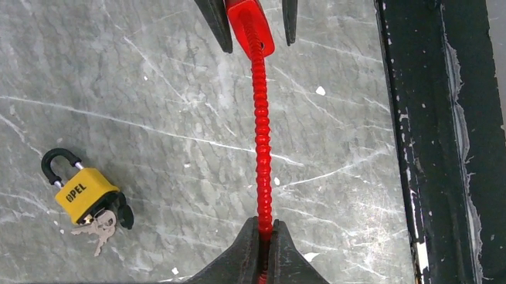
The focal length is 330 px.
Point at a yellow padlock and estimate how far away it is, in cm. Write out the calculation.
Pixel: (87, 194)
Edges: (68, 214), (102, 174)
Size in pixels = sqrt((102 - 68)^2 + (214 - 174)^2) = 52 px
Real size ≈ 4.8 cm
Depth = focal length * real size / size in pixels = 330 * 4.8 / 52 = 30.5 cm
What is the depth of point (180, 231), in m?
0.35
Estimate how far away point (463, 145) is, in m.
0.36
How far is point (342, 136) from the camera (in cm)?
35.9
